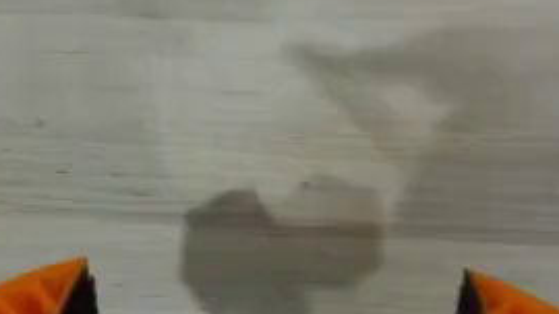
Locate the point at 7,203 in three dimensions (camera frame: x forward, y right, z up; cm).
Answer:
(35.0, -12.8, -2.2)

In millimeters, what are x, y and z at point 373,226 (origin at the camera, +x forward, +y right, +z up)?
(333, 41, -31)

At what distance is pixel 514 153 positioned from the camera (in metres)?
0.326

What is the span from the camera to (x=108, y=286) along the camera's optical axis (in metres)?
0.347

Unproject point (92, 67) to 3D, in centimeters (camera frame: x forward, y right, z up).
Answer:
(34.3, -8.5, 4.0)

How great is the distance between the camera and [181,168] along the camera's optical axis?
1.119ft

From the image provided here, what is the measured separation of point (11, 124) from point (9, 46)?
1.40 inches

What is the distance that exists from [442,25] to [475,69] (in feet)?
0.075

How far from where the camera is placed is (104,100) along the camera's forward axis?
1.126 ft

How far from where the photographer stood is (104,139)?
344mm

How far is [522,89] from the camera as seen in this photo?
32.5 cm

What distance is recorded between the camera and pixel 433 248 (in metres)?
0.331

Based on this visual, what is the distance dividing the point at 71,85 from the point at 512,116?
193 millimetres

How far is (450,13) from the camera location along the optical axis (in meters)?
0.327

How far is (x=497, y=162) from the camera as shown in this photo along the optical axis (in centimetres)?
32.7

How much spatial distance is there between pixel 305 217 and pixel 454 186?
65 mm

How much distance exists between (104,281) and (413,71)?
0.168 meters

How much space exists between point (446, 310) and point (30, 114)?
20.8cm
